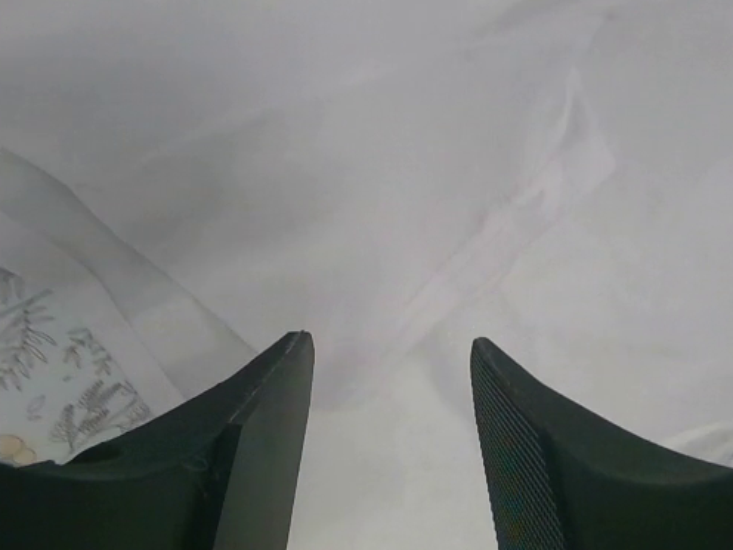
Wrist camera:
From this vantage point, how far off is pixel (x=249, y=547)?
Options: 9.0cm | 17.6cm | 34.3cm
9.0cm
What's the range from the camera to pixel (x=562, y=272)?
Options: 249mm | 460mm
249mm
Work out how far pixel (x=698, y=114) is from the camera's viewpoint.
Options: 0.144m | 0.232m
0.232m
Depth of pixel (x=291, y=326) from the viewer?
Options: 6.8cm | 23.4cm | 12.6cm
23.4cm
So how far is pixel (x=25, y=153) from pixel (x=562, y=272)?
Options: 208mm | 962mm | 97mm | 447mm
208mm
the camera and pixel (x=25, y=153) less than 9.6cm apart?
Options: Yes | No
No
